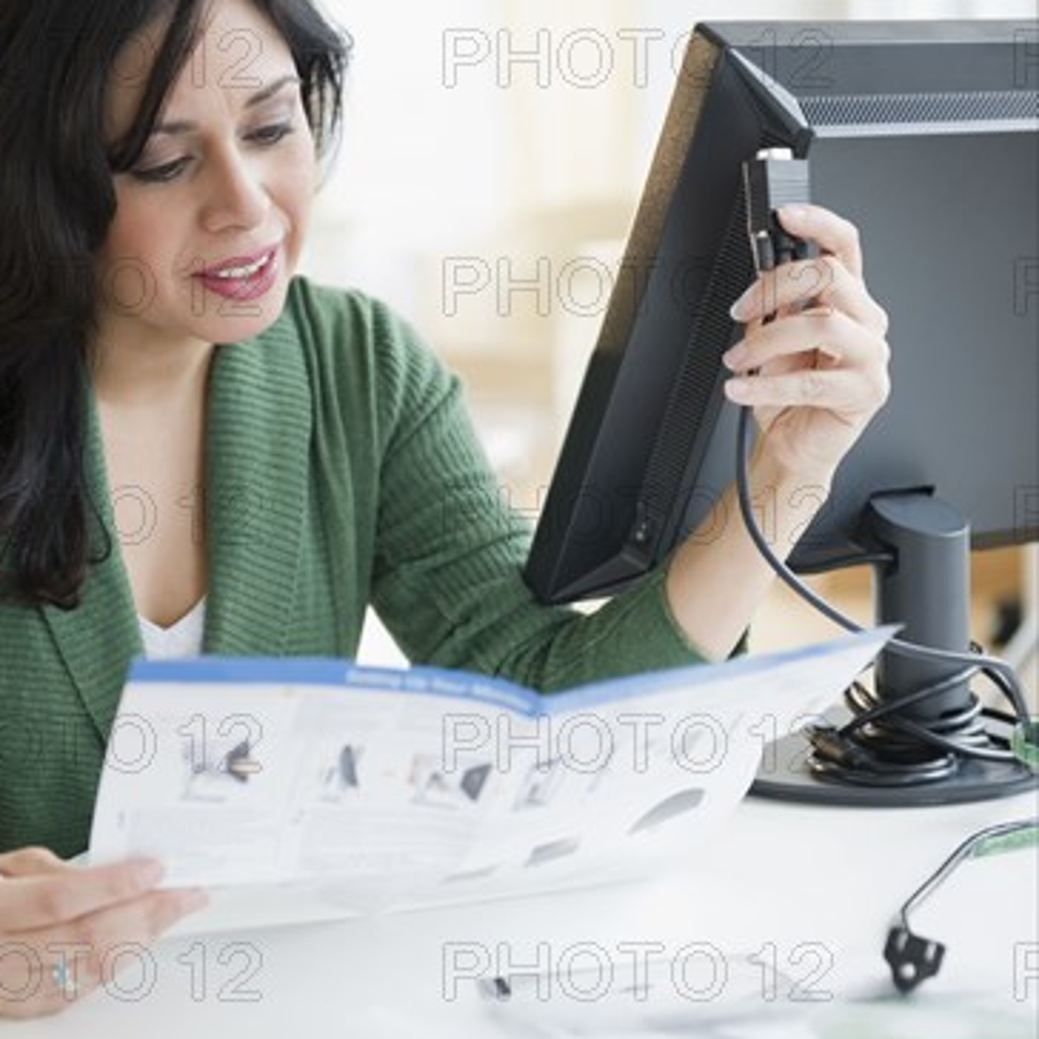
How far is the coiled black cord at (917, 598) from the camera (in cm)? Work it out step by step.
Edges: (741, 410), (1033, 783)
Physical span ≈ 28.9 cm
Span in pixels = sqrt((1033 - 741)^2 + (783 - 410)^2) = 474 px
Focal length ≈ 2250 px
Distance from the camera = focal length * physical span / span in pixels = 2250 * 28.9 / 474 = 137.2 cm
